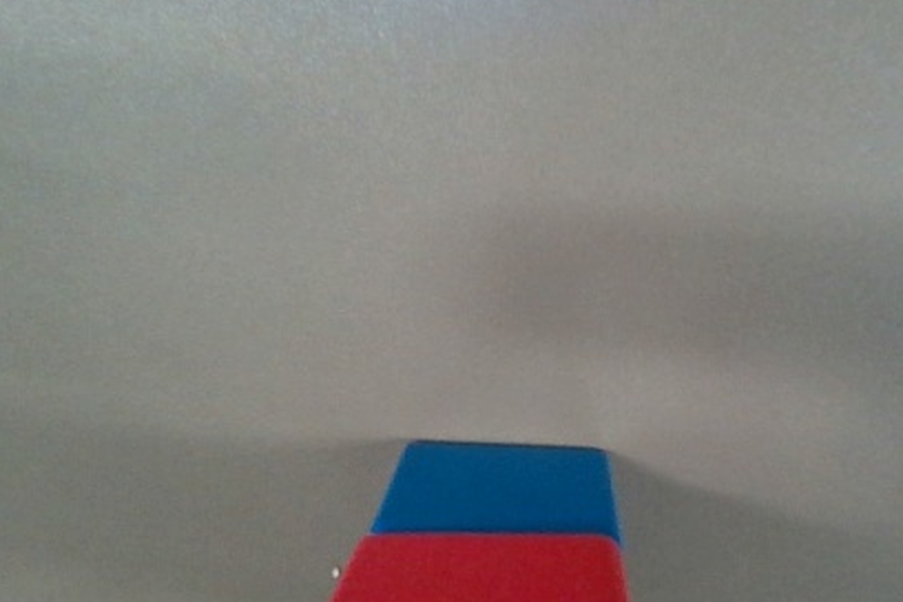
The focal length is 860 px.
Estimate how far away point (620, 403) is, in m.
0.203
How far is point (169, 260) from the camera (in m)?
0.195
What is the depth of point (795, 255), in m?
0.191
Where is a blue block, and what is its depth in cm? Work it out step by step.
Position in the image: (459, 488)
Edges: (390, 486), (611, 494)
Apparent size = √((611 - 390)² + (494 - 486)²) = 221 px
Actual size ≈ 4.8 cm
Distance = focal length · actual size / apparent size = 860 · 4.8 / 221 = 18.7 cm
